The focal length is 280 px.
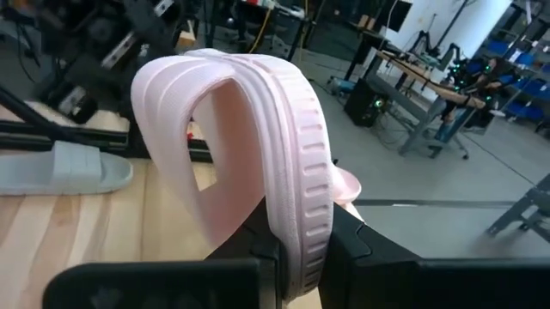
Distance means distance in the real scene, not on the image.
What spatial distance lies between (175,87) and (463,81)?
3704 millimetres

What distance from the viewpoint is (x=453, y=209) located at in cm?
265.8

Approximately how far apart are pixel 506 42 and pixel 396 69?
215.2 cm

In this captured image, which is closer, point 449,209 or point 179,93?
point 179,93

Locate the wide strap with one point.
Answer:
(185,129)

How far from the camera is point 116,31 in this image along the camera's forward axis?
0.275 metres

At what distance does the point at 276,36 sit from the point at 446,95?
2.744 meters

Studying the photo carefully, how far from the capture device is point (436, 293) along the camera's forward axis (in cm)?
3.7

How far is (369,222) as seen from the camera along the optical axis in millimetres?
2146

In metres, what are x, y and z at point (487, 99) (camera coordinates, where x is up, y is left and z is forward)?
(0.586, -2.361, 3.055)

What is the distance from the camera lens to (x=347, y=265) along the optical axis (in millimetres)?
64

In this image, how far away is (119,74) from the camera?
0.283m

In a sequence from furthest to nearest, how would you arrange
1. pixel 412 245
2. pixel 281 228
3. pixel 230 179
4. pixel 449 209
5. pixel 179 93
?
pixel 449 209
pixel 412 245
pixel 230 179
pixel 179 93
pixel 281 228

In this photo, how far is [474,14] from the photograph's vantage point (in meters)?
3.593

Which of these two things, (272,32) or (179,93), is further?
(272,32)

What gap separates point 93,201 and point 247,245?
55.3 cm

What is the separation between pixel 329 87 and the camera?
427.1 cm

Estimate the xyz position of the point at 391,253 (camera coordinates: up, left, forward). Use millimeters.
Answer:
(-22, -26, 61)
